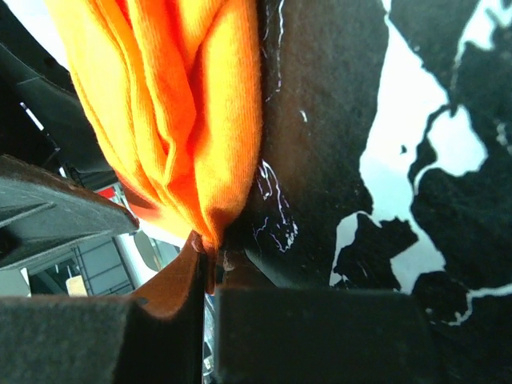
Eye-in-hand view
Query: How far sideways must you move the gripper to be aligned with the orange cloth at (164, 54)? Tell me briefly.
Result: 0.009 m to the left, roughly.
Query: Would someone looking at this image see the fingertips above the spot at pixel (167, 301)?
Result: Yes.
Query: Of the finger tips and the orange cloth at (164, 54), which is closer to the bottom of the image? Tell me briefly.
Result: The finger tips are closer to the bottom edge than the orange cloth at (164, 54).
